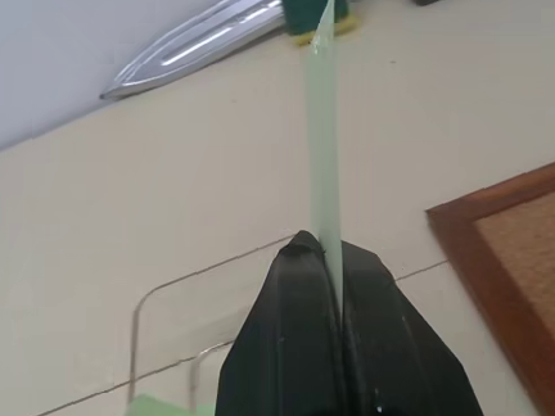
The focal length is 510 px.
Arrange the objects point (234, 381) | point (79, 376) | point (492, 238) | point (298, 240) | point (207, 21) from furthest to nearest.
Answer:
point (207, 21)
point (79, 376)
point (492, 238)
point (298, 240)
point (234, 381)

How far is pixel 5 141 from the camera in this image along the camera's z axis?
0.605 meters

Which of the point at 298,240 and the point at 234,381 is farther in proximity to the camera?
the point at 298,240

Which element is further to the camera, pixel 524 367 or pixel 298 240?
pixel 524 367

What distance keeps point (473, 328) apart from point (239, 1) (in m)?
0.434

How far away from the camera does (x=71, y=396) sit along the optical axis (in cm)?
28.4

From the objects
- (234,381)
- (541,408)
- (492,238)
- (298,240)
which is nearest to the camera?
(234,381)

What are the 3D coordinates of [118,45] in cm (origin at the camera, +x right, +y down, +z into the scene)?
(-17.5, -18.0, 56.1)

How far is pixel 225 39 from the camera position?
547mm

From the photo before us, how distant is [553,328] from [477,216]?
7.3cm

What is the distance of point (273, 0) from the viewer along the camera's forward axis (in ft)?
1.746

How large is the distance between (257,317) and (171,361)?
218 mm

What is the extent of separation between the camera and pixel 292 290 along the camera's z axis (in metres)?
0.073

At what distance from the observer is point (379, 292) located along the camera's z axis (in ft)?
0.249

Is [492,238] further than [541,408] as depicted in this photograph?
Yes

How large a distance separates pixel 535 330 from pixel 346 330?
0.174 metres

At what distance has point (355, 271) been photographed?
79 mm

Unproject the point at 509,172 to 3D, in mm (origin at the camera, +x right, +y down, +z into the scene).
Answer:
(131, -20, 286)

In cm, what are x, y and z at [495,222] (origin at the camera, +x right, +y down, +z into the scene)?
(11.1, 0.8, 25.7)

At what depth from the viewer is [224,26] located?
54.4cm

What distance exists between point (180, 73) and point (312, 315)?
0.535 metres

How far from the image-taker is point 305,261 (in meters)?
0.080
